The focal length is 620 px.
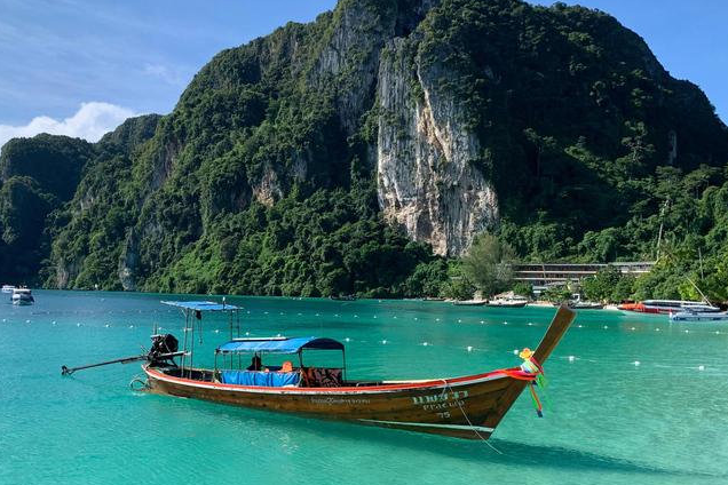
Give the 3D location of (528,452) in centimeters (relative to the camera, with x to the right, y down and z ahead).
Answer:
(447, 573, 1706)

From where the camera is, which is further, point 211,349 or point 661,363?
point 211,349

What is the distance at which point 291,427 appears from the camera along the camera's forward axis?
19.7 metres

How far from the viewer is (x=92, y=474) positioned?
615 inches

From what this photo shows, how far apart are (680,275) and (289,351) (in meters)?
71.8

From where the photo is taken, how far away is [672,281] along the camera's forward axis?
259 feet

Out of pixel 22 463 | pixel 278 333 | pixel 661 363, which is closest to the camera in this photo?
pixel 22 463

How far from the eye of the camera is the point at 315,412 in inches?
760

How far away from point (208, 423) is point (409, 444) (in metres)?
7.16

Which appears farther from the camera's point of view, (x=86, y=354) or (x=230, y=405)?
(x=86, y=354)

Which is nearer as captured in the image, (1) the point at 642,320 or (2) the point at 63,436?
(2) the point at 63,436

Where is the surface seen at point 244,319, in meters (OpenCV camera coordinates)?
(-12.73, 8.22, 65.24)

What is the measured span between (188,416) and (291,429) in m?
4.40

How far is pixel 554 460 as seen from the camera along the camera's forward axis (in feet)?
53.9

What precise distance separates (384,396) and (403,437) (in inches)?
62.8

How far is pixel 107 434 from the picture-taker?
19290 mm

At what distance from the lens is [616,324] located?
6326 cm

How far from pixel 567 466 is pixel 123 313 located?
67664 mm

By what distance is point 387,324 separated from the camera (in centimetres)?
6228

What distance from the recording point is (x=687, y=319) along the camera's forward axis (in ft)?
213

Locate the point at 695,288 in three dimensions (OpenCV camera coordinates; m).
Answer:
(38.19, 5.35, 72.72)

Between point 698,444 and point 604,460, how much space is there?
3647 millimetres

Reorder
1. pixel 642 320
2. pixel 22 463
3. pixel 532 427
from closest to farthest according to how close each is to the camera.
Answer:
pixel 22 463 < pixel 532 427 < pixel 642 320
